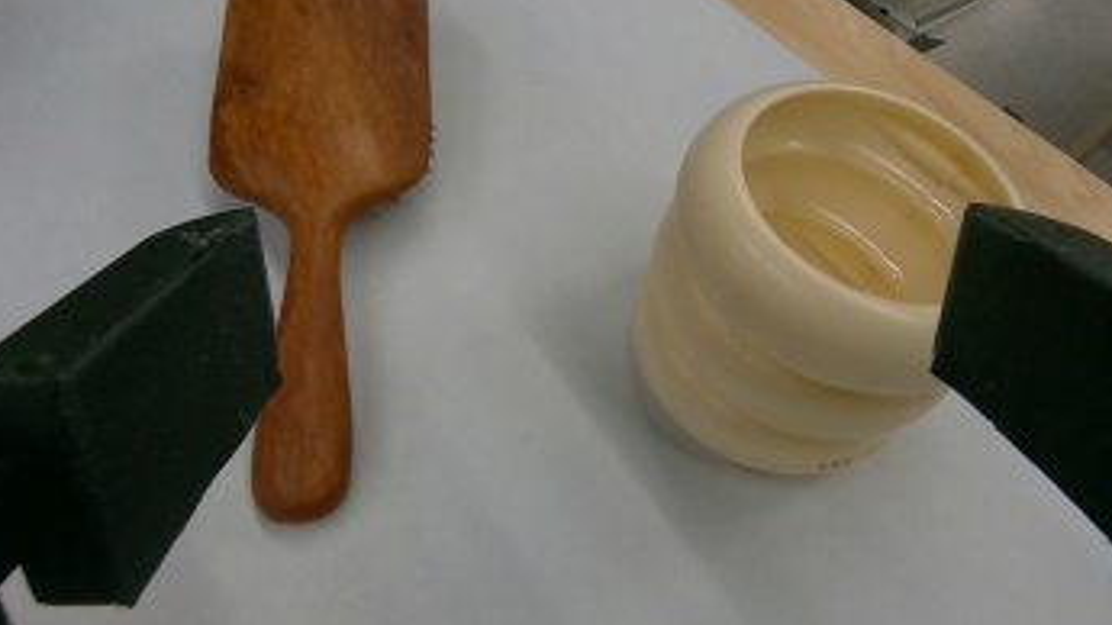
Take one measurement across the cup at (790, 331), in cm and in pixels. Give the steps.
Real span ≈ 12.8 cm
Opposite edges: (735, 463), (889, 95)
Span in pixels = sqrt((889 - 735)^2 + (463 - 95)^2) = 399 px
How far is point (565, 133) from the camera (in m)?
0.33
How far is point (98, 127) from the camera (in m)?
0.30
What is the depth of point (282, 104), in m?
0.26
